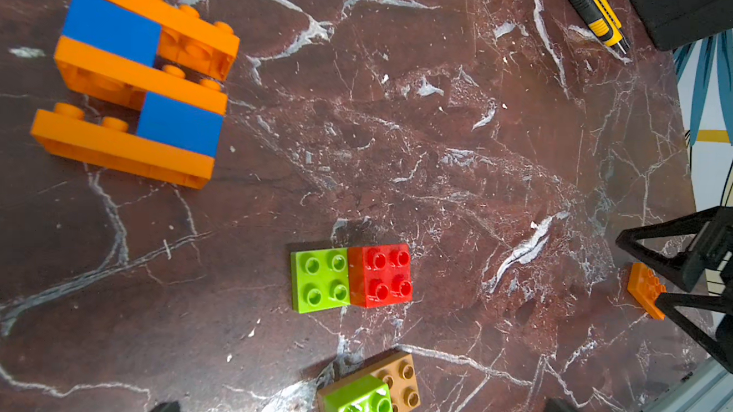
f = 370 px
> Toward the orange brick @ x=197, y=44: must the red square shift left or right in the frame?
left
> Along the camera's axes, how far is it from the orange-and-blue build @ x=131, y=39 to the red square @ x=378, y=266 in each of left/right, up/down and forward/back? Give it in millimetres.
right: 107 / down: 97 / forward: 52
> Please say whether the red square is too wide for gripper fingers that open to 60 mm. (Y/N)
N
